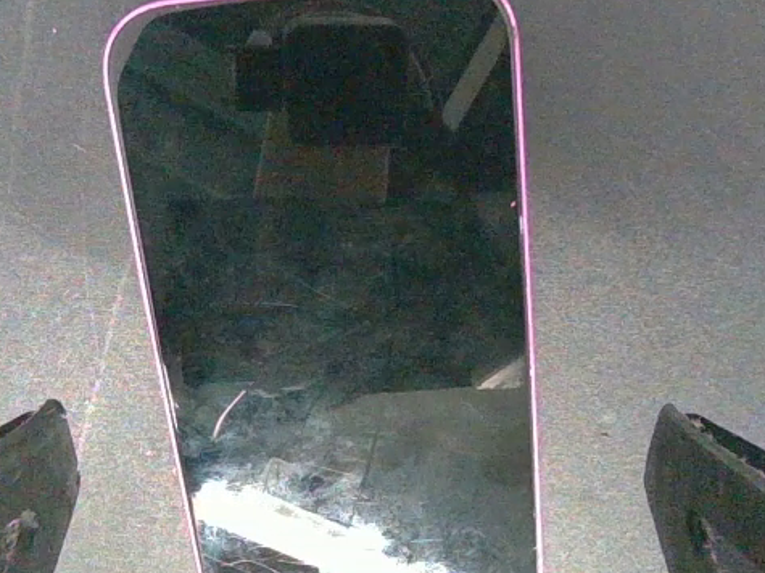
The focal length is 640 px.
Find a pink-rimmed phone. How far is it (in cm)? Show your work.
Position in the image: (321, 152)
Endpoints: (148, 315), (528, 286)
Apparent size = √((528 - 148)² + (315 - 286)²) = 381 px
Actual size ≈ 7.7 cm
Depth = focal length × actual size / apparent size = 640 × 7.7 / 381 = 12.9 cm
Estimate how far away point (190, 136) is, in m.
0.12
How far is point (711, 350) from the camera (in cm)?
13.4
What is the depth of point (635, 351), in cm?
13.4
